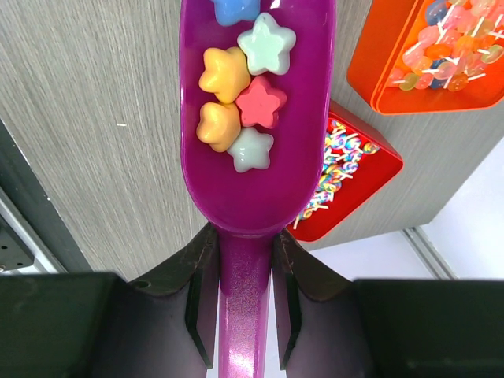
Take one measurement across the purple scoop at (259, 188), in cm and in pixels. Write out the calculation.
Real size ≈ 5.1 cm
Endpoints: (188, 188), (315, 188)
Apparent size = 315 − 188 = 127 px
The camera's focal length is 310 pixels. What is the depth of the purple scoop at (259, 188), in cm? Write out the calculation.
Distance = focal length × real size ÷ apparent size = 310 × 5.1 ÷ 127 = 12.4 cm
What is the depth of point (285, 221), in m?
0.12
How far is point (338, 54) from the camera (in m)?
0.32
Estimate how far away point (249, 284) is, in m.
0.13
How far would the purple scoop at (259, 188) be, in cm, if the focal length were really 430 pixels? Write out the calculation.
Distance = focal length × real size ÷ apparent size = 430 × 5.1 ÷ 127 = 17.3 cm
